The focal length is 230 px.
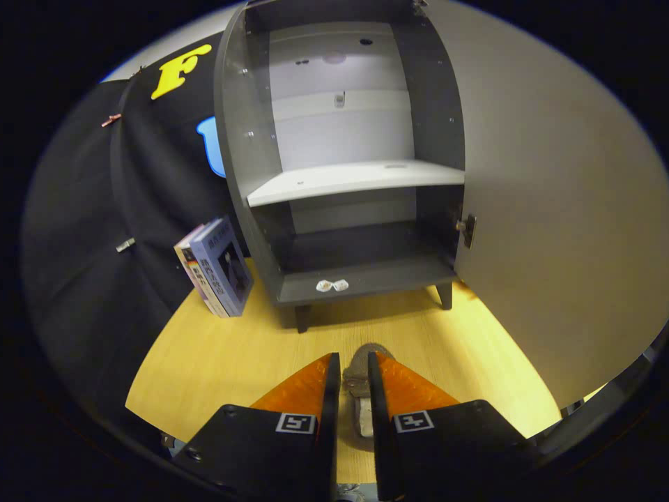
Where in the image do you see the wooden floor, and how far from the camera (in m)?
(229,356), 0.411 m

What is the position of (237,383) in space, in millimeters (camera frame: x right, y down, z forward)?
(-197, 289, 344)

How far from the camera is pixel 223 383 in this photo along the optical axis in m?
0.341

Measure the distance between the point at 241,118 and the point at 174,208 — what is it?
1.824 ft

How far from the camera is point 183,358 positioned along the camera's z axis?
405mm

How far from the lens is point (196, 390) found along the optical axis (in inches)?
12.50

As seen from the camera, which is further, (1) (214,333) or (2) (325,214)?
(2) (325,214)

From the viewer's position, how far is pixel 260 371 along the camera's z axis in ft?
1.220

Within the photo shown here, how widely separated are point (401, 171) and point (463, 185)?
10.8 centimetres

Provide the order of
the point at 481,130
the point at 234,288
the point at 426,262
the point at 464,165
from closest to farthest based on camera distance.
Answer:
the point at 481,130
the point at 464,165
the point at 426,262
the point at 234,288

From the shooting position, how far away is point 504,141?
19.2 cm

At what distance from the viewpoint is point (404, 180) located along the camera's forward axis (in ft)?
1.023

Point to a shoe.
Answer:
[359,381]

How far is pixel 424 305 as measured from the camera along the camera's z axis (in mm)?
479

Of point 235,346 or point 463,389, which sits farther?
point 235,346

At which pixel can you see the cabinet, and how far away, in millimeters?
(348, 208), 619 millimeters

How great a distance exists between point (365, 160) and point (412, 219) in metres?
0.243

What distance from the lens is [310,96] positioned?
1.428 ft

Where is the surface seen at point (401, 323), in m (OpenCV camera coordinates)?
(0.138, 0.174, 0.439)

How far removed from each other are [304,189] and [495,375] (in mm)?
469

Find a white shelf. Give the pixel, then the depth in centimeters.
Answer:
[355, 181], 31.0 centimeters
